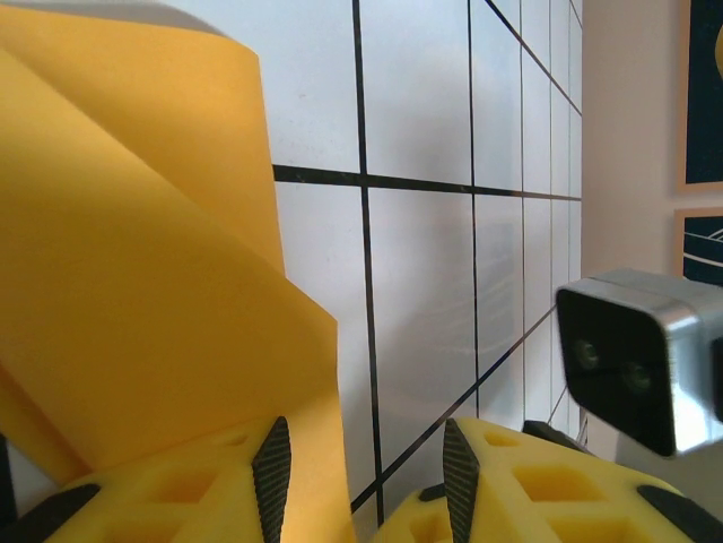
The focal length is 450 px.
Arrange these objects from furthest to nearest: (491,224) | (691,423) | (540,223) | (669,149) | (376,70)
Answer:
(669,149), (540,223), (491,224), (376,70), (691,423)

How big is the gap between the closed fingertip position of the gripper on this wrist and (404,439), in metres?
0.079

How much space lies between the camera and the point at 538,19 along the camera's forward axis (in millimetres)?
332

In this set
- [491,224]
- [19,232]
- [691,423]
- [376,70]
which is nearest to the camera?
[19,232]

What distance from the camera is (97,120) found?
70mm

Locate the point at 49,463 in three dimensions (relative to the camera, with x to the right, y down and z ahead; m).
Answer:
(-0.047, 0.029, 0.068)

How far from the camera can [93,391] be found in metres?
0.071

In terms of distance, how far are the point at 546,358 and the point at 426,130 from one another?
0.282 m

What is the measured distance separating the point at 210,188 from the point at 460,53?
0.532ft

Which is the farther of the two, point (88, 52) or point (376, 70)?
point (376, 70)

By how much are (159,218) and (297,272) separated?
44 millimetres

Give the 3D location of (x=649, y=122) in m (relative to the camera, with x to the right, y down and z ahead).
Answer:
(0.372, -0.194, 0.567)

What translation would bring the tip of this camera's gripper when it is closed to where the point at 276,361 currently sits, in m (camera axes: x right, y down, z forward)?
(-0.020, -0.015, 0.006)

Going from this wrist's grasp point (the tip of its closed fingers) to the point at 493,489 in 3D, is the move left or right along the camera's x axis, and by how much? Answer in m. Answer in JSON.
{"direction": "right", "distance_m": 0.018}

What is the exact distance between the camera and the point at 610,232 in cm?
60.0

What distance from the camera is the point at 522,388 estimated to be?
0.315 m

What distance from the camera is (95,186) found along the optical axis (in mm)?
68

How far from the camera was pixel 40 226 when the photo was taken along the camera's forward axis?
0.064 meters

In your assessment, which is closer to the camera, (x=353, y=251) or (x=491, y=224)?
(x=353, y=251)

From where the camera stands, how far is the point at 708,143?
542 millimetres

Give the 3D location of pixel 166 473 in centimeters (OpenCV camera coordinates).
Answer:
(-3.1, 3.2, 7.1)

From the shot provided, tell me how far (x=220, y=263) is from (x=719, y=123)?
669 millimetres

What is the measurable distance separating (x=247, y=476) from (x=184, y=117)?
0.063m

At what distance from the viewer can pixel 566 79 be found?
0.442 m

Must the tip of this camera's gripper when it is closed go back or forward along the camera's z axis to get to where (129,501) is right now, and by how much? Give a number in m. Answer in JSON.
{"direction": "back", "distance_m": 0.033}

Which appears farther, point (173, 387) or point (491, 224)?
point (491, 224)
